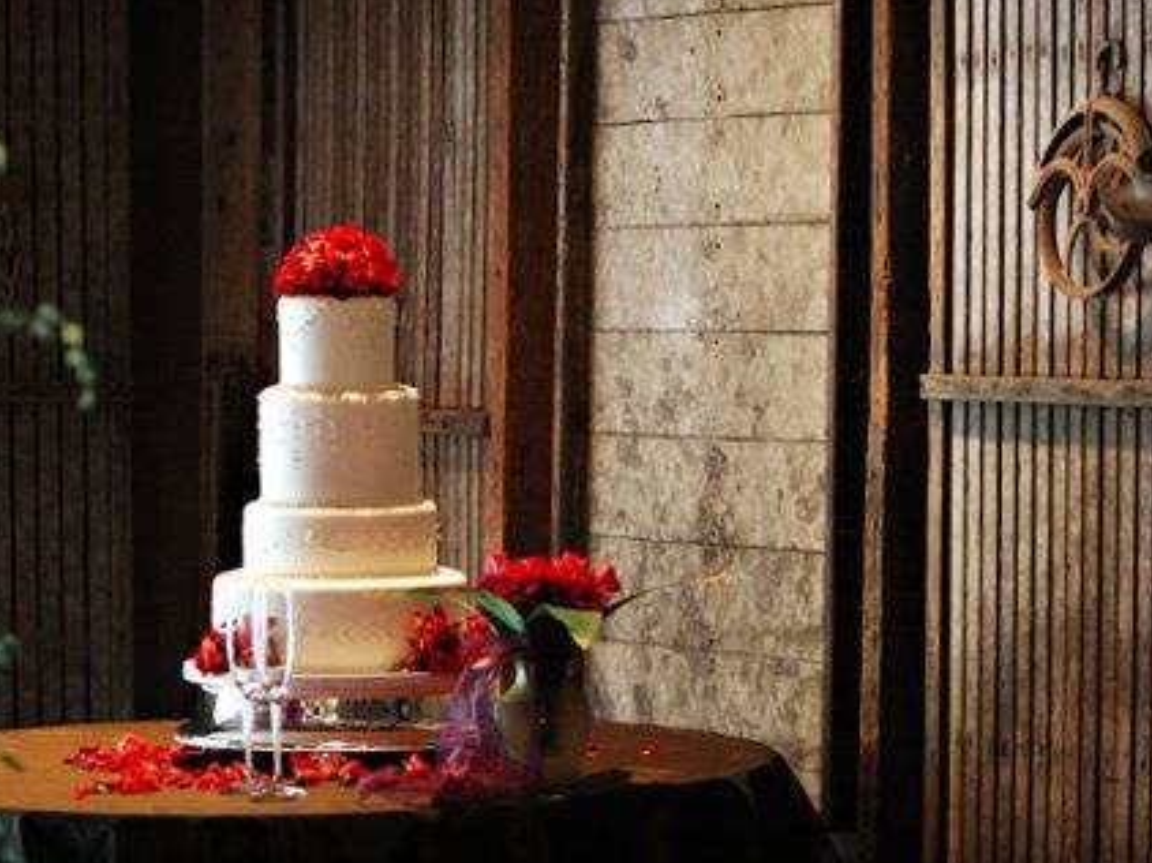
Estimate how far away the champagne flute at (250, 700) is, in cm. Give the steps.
Edges: (239, 617), (260, 790)
Actual size ≈ 35.1 cm
Size in pixels = √((260 − 239)² + (790 − 617)²) = 174 px
Focal length ≈ 3240 px
Depth = focal length × actual size / size in pixels = 3240 × 35.1 / 174 = 653.6 cm
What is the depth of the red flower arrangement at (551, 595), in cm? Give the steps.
Edges: (466, 587), (624, 606)
Actual size ≈ 31.4 cm
Size in pixels = √((624 − 466)² + (606 − 587)²) = 159 px
Depth = focal length × actual size / size in pixels = 3240 × 31.4 / 159 = 639.8 cm
